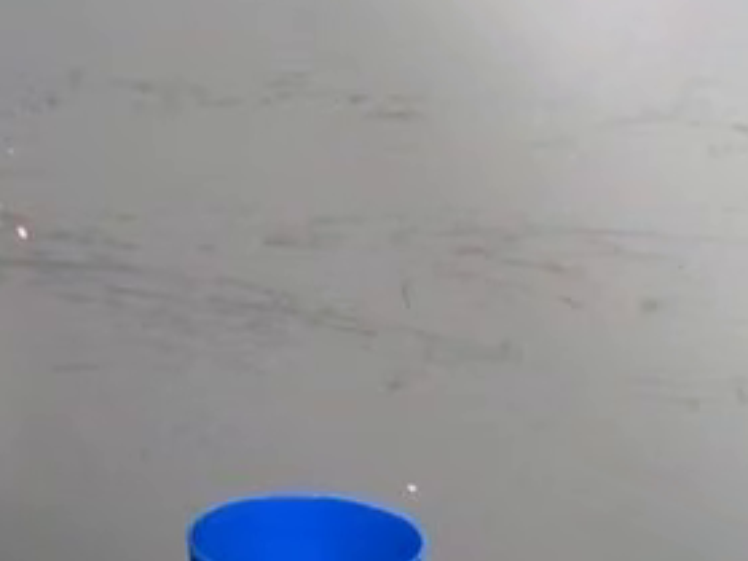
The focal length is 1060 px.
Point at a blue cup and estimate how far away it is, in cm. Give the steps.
Position in the image: (256, 543)
Opposite edges: (188, 547), (421, 553)
Size in pixels = √((421 - 188)² + (553 - 547)²) = 233 px
Real size ≈ 6.3 cm
Depth = focal length × real size / size in pixels = 1060 × 6.3 / 233 = 28.7 cm
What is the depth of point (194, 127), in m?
0.707
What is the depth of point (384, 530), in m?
0.303
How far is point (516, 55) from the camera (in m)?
0.594
